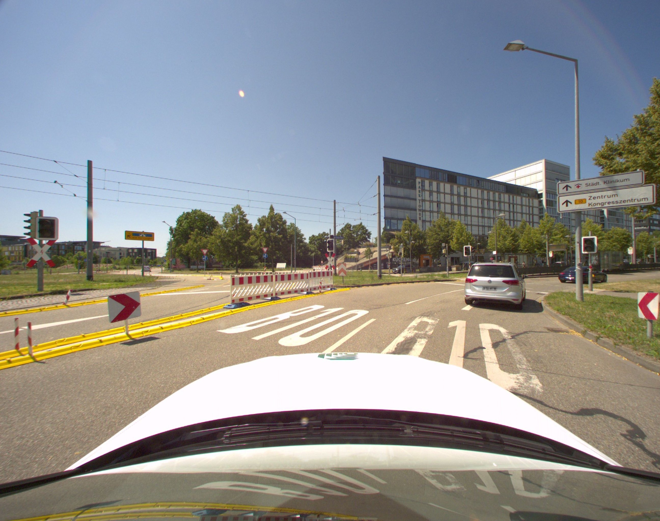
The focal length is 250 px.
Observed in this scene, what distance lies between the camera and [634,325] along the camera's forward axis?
543cm

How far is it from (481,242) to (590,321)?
3878 centimetres

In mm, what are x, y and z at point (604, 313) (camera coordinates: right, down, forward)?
(7344, 1473, 6722)

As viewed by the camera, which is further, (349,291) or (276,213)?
(276,213)

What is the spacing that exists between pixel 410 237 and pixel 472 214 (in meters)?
39.5

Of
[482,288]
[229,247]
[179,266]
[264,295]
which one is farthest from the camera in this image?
[179,266]

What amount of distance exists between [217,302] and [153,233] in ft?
60.4

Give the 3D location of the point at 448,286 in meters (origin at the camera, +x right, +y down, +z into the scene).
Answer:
(7.51, 1.79, 16.31)

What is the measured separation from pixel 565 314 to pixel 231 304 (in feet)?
32.9

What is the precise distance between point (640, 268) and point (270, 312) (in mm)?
55608

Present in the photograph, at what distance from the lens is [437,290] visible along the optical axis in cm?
1391

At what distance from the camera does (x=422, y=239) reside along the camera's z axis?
50.1 m

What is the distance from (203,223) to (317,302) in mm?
67416

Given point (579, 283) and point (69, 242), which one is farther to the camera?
point (579, 283)

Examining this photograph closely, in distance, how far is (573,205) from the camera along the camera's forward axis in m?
9.97

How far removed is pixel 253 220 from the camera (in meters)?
51.4

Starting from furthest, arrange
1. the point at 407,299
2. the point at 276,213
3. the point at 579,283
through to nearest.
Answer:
the point at 276,213, the point at 579,283, the point at 407,299

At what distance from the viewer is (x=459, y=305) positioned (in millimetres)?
9059

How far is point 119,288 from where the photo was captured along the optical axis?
1251 cm

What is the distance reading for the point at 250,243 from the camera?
47.3 m

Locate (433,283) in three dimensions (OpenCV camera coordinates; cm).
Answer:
(753, 180, 1881)

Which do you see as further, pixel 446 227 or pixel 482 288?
pixel 446 227

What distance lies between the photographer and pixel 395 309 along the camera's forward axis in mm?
8215
